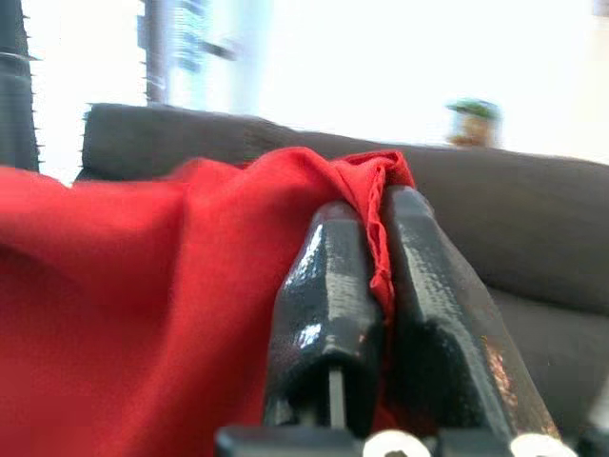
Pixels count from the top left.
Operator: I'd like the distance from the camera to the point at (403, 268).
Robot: around 60 mm
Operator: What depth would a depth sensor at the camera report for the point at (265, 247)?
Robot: around 88 mm
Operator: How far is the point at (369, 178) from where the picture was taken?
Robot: around 80 mm
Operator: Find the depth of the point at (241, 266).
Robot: around 85 mm
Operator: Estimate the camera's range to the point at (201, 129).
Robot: around 889 mm
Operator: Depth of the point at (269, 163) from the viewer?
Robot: around 90 mm
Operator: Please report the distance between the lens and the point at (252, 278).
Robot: around 84 mm
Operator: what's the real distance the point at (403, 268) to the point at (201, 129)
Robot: around 895 mm
